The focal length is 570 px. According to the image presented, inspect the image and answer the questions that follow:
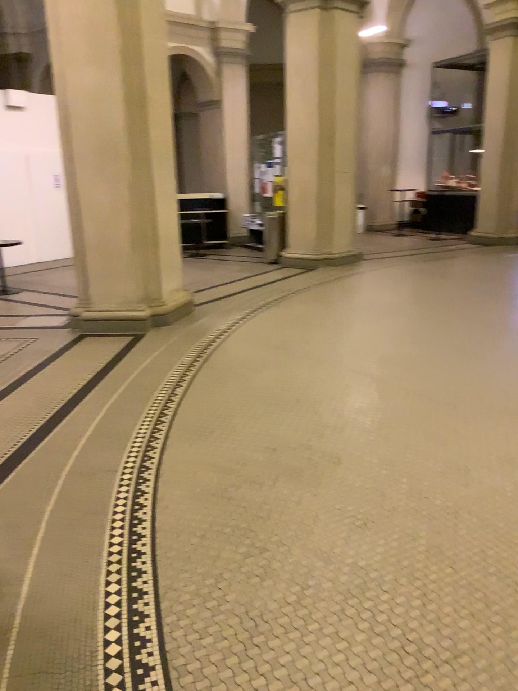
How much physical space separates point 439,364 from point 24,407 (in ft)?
10.6

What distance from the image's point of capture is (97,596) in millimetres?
2178

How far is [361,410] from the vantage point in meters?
3.87

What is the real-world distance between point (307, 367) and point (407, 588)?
2.66 metres

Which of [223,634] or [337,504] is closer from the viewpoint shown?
[223,634]

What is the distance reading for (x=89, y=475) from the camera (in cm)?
309

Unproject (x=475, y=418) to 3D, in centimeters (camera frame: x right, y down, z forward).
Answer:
(141, 52, 371)

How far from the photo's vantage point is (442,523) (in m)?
2.61

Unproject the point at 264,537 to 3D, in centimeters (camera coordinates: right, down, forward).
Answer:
(3, 88, 253)

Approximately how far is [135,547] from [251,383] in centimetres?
209

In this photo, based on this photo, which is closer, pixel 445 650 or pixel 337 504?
pixel 445 650

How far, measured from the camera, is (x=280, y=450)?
131 inches

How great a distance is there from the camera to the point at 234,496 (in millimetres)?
2859

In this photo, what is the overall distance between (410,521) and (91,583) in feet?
4.63

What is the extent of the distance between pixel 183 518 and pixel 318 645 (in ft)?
3.11

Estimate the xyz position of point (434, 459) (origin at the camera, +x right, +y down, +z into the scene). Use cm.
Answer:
(98, 67, 319)

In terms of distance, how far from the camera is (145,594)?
219cm

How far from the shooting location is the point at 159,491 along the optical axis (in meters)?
2.92

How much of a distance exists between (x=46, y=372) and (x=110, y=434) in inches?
54.6

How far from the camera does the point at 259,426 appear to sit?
3.66m
